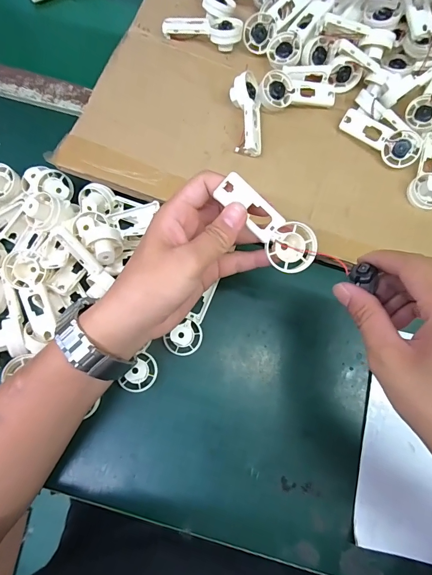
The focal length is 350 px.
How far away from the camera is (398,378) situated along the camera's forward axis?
20.9cm

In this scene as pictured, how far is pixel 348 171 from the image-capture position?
0.40 metres

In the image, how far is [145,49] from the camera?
42.3 cm

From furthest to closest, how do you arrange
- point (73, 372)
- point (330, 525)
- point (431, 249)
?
1. point (431, 249)
2. point (330, 525)
3. point (73, 372)

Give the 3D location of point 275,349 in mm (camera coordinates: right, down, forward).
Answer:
(63, 66, 377)

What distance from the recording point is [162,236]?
259mm

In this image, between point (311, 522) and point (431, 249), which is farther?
point (431, 249)

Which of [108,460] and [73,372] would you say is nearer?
[73,372]

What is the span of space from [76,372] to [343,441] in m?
0.26

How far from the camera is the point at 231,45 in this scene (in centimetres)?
42.8

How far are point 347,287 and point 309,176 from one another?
7.46 inches

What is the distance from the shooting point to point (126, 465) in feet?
1.12

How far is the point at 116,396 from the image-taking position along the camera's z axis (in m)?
0.35

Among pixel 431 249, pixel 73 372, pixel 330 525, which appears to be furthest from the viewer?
pixel 431 249

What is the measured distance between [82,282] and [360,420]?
317mm

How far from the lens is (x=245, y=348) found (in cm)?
37.6

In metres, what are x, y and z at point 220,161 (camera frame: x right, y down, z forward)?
(0.005, -0.139, 0.387)

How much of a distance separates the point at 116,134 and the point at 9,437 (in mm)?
306

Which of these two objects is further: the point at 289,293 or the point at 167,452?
the point at 289,293

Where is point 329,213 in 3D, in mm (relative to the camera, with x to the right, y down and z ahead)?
(124, -81, 383)

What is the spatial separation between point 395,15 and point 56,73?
0.51 meters

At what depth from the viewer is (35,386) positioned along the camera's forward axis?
0.27 meters

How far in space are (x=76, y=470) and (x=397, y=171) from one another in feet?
1.53
